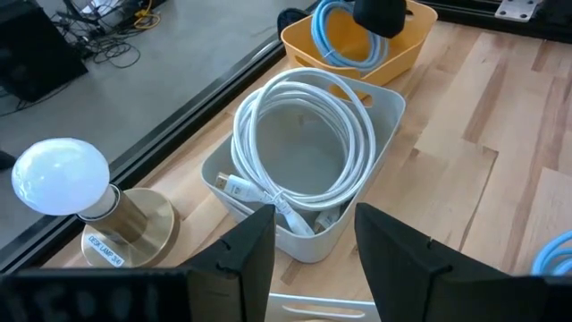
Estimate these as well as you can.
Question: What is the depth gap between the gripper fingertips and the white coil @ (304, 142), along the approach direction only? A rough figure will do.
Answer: 11 inches

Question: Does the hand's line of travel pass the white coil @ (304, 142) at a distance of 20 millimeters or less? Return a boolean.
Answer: false

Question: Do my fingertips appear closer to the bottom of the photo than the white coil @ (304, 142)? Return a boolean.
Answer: true

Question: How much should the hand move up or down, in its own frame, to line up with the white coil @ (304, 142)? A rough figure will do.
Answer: 2 inches down

